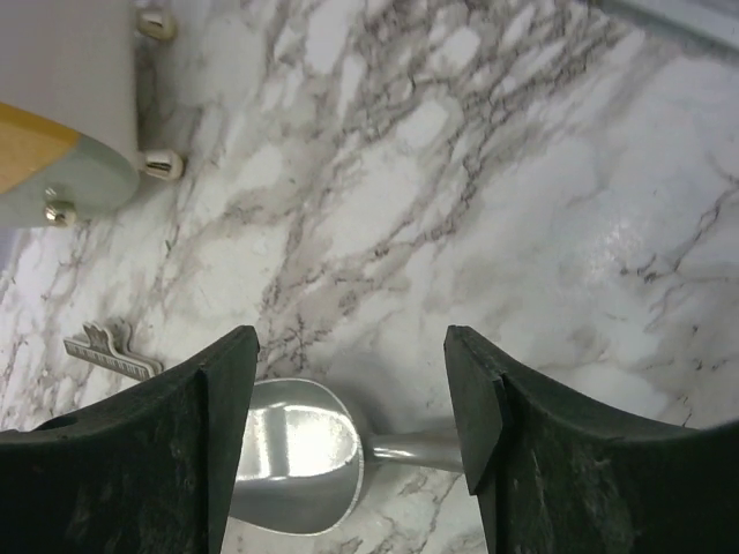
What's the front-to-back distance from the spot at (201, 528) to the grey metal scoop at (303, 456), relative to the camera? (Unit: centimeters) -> Around 18.1 cm, I think.
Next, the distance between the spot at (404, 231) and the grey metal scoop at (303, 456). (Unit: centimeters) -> Roughly 15.1 cm.
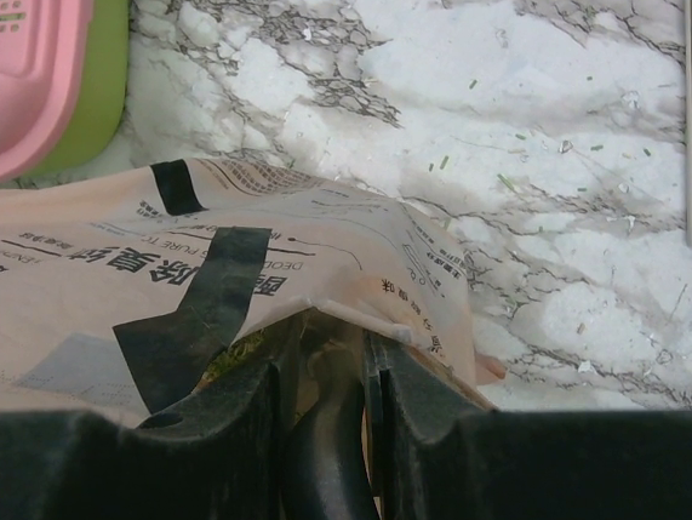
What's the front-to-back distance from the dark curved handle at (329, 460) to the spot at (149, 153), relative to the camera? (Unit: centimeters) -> Around 25.8 cm, I think.
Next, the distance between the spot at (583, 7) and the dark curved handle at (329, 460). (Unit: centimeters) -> Roughly 31.1 cm.
